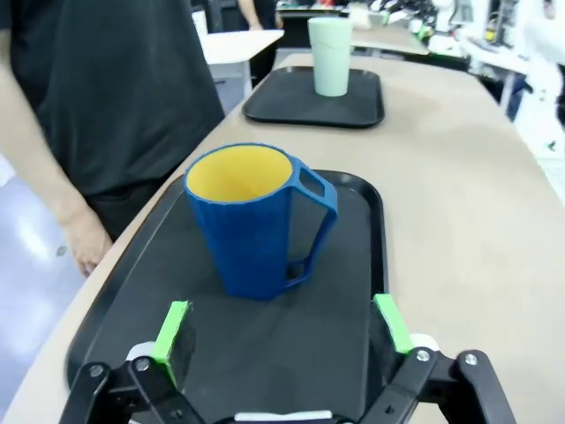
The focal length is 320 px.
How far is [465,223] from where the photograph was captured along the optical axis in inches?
13.13

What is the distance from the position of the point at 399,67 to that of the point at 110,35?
0.77 m

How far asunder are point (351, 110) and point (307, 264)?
0.40m

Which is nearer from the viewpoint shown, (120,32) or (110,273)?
(110,273)

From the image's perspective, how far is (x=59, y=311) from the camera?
3.926 ft

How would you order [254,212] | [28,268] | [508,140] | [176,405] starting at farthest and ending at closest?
[28,268]
[508,140]
[254,212]
[176,405]

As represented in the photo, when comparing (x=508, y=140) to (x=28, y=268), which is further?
(x=28, y=268)

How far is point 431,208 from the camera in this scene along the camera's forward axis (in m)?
0.35

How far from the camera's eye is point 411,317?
0.828 ft

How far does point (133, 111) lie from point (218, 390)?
395 mm

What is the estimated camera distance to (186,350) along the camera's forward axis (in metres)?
0.12

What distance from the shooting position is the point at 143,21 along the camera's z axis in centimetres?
37.7

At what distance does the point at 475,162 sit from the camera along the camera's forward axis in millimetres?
432

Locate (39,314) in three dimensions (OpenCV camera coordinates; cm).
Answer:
(-117.0, 46.7, 118.1)

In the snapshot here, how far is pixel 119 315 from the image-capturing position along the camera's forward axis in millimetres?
261

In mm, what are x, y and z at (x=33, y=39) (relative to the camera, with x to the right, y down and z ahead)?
(-336, -241, 286)

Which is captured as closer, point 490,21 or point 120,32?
point 120,32

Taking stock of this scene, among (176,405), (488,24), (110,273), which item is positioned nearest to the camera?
(176,405)

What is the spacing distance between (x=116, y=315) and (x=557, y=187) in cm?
94.9

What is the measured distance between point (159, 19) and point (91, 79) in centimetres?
14.5

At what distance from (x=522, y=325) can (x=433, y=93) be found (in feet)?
1.97

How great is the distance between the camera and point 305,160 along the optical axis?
0.44 metres

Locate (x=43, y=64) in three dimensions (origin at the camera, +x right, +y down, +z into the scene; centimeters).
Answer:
(-32.5, -21.0, 31.3)
